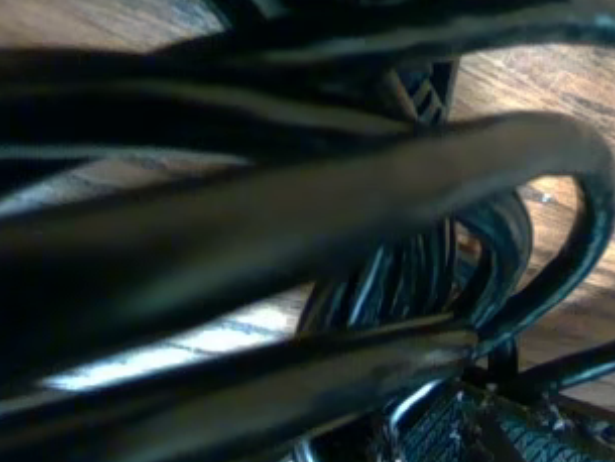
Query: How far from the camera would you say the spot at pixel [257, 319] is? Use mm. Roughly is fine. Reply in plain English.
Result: The depth is 97 millimeters.
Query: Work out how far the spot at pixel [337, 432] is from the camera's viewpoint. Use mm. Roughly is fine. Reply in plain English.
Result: About 84 millimeters from the camera.
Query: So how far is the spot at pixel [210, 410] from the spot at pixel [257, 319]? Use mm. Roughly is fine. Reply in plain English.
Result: Approximately 41 millimeters.
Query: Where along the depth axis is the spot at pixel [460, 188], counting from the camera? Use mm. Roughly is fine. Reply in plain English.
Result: Depth: 55 millimeters.
